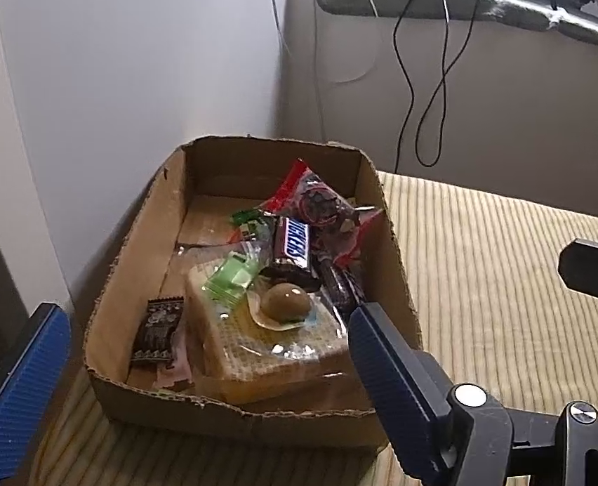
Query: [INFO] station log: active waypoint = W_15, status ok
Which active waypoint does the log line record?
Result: The log line records W_15 as the active waypoint.
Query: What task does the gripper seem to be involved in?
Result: It seems to be picking up or placing packaged snacks in a cardboard box.
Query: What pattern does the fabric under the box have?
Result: The fabric has a pattern of narrow stripes.
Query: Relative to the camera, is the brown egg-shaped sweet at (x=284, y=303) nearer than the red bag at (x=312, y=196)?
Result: Yes.
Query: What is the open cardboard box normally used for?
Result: Holding or carrying items
